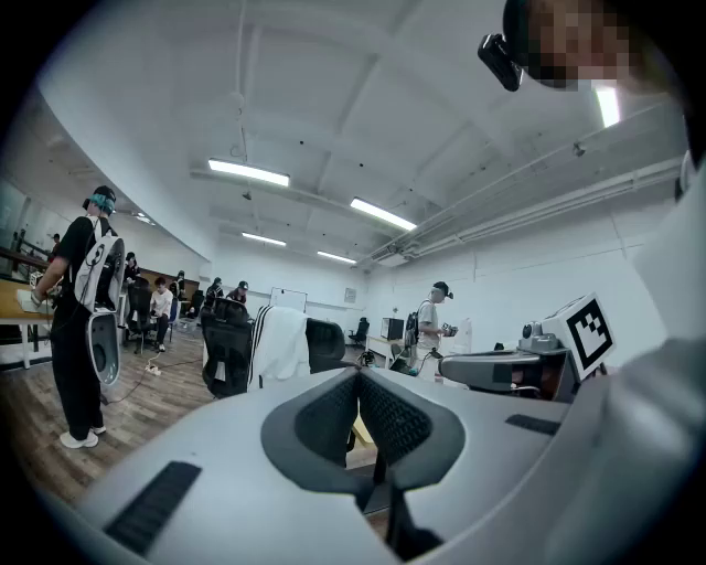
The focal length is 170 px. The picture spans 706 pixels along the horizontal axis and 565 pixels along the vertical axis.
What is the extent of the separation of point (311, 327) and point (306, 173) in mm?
3457

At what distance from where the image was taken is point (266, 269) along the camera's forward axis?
17.706ft

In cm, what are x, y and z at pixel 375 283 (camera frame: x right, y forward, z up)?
(81.7, 649.8, 1.3)

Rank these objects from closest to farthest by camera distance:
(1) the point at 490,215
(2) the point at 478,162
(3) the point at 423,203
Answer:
1. (2) the point at 478,162
2. (1) the point at 490,215
3. (3) the point at 423,203

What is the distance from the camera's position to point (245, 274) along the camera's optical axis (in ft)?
16.781

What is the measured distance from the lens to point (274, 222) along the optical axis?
4684 mm

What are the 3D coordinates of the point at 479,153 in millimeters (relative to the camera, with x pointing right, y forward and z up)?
(2063, 1957, 2152)

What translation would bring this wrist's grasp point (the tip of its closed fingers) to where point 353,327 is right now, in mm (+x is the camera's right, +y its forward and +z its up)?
(-57, 6185, -1639)

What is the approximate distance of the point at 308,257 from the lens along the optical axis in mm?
5972

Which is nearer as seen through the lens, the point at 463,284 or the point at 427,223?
the point at 463,284

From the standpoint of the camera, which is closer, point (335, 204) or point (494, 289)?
point (494, 289)

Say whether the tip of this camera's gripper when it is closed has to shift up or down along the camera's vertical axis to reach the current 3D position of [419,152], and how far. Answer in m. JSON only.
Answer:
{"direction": "up", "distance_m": 2.239}

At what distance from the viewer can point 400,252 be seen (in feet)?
14.389

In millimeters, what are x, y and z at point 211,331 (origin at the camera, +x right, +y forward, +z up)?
(-1246, 1154, -419)

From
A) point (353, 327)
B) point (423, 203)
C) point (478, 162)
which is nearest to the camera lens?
point (478, 162)

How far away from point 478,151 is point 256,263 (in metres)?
6.572

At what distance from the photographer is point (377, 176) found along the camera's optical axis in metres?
2.881

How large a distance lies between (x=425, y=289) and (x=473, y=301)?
1.399 metres

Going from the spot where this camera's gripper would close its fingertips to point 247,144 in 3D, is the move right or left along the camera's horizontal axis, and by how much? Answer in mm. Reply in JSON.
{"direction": "left", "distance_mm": 1956}

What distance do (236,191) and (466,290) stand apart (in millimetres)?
5778

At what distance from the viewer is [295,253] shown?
19.103ft

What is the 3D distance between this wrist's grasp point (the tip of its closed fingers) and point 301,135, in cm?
332.8

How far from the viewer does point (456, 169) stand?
2390mm

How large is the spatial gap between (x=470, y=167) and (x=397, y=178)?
4.469 feet

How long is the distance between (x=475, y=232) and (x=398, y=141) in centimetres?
204.5

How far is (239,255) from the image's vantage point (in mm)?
5095
